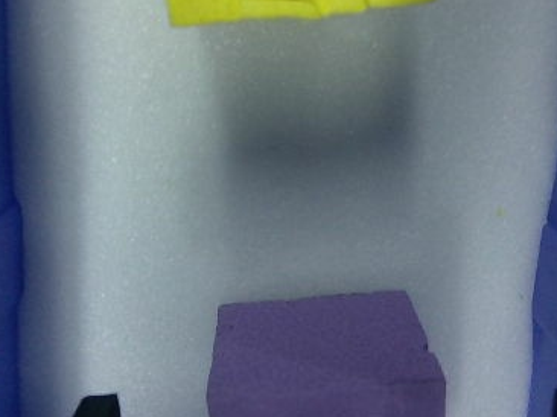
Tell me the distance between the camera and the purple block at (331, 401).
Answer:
7.4 inches
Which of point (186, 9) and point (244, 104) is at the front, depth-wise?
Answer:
point (186, 9)
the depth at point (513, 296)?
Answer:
9.2 inches
